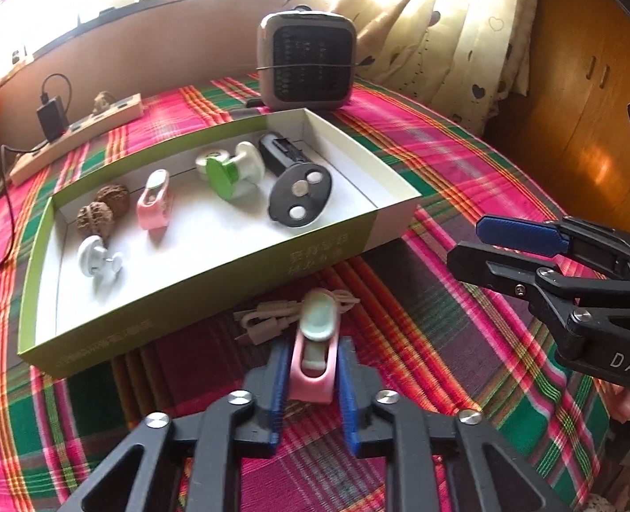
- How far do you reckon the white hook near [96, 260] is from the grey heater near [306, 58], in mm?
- Roughly 284 millimetres in a straight line.
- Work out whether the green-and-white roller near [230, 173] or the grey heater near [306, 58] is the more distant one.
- The more distant is the grey heater.
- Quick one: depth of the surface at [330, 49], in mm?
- About 247 millimetres from the camera.
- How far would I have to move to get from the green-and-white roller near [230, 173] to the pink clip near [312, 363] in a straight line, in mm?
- Somewhere around 132 millimetres.
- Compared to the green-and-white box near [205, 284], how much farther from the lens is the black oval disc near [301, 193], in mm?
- Close to 50 millimetres.
